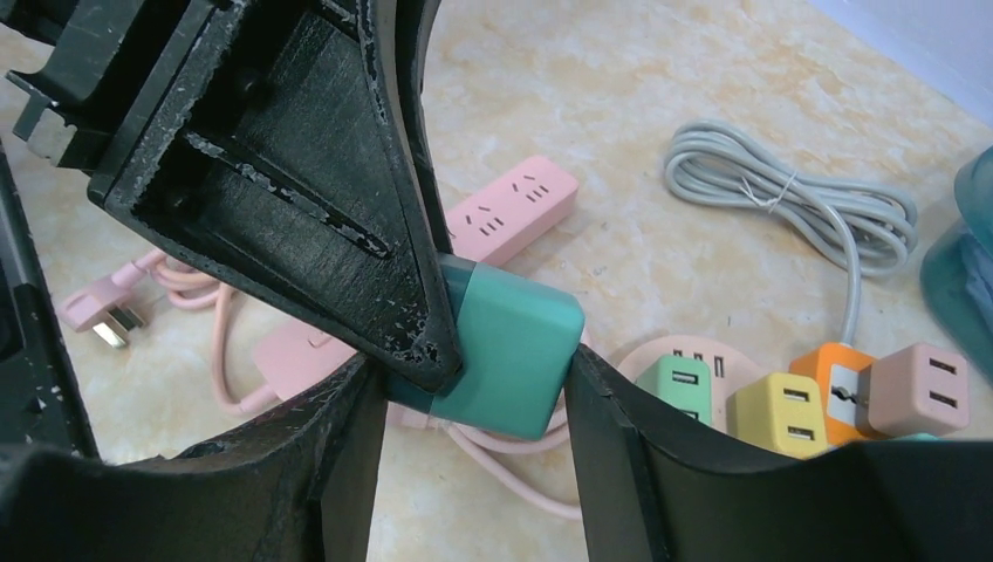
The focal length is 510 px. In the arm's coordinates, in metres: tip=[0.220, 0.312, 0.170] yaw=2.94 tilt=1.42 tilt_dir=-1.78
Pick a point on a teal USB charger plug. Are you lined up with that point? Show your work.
Teal USB charger plug: at (519, 319)
Going straight down, the gripper lands at: (483, 354)
Error right in the image ≈ 0.007 m
Error up in the image ≈ -0.002 m
Image right, in the arm's axes = (cos(yaw), sin(yaw)) = (cos(2.94), sin(2.94)) = (-0.980, 0.200)
Image up, in the arm's axes = (-sin(yaw), cos(yaw)) = (-0.200, -0.980)
Move = error right × image right + error up × image up = 0.007 × (-0.980, 0.200) + (-0.002) × (-0.200, -0.980) = (-0.006, 0.003) m
Goal = tip + move = (0.220, 0.312) + (-0.006, 0.003) = (0.214, 0.315) m
Length of the move = √((-0.006)² + 0.003²) = 0.007 m
Lined up (within 0.02 m)? 0.007 < 0.02, so yes
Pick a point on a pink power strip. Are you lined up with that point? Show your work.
Pink power strip: at (498, 221)
Going straight down, the gripper lands at: (483, 354)
Error right in the image ≈ 0.014 m
Error up in the image ≈ 0.143 m
Image right, in the arm's axes = (cos(yaw), sin(yaw)) = (cos(2.94), sin(2.94)) = (-0.980, 0.200)
Image up, in the arm's axes = (-sin(yaw), cos(yaw)) = (-0.200, -0.980)
Move = error right × image right + error up × image up = 0.014 × (-0.980, 0.200) + 0.143 × (-0.200, -0.980) = (-0.042, -0.137) m
Goal = tip + move = (0.220, 0.312) + (-0.042, -0.137) = (0.178, 0.175) m
Length of the move = √((-0.042)² + (-0.137)²) = 0.143 m
Lined up (within 0.02 m)? 0.143 ≥ 0.02, so no
